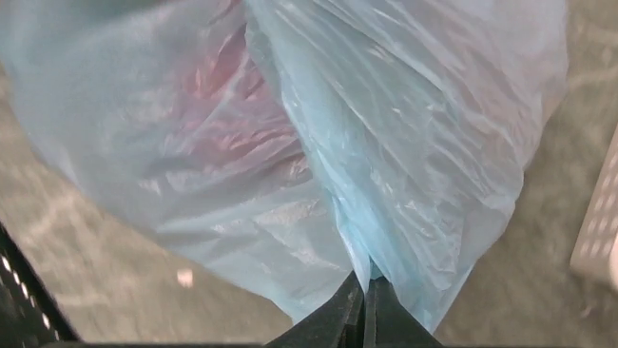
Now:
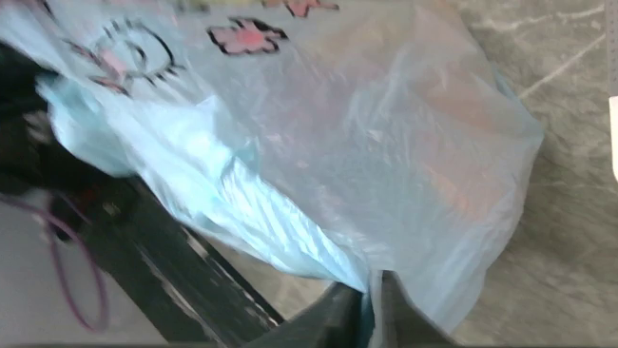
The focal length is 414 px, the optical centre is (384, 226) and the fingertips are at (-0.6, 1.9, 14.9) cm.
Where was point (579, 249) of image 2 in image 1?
[493, 305]
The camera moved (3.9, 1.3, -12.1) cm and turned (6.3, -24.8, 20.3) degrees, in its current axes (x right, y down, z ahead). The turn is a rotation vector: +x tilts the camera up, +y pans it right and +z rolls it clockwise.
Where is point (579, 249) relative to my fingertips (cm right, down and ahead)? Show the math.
Same point in image 1: (493, 305)
Lens distortion: small
Without the rotation = (493, 305) rotated by (-6.3, 24.8, -20.3) degrees = (769, 287)
Parallax in x = 769 − 579 = 190 px
Pixels from centre = 769 − 384 = 385 px
Depth = (focal length × move right − pixels from centre × move ahead) / parallax = (414 × 3.9 − 385 × (-12.1)) / 190 = (1614.6 − (-4658.5)) / 190 = 6273.1 / 190 = 33.0 cm
Right of the camera = (x − centre x) × depth / focal length = (579 − 384) × 33.0 / 414 = 15.5 cm
Down from the camera = (y − centre y) × depth / focal length = (249 − 226) × 33.0 / 414 = 1.8 cm
Offset = (right, down, depth) − fingertips = (15.5, 1.8, 33.0) − (-0.6, 1.9, 14.9) = (16.1, -0.1, 18.1) cm
Is that point where the fingertips would close? no
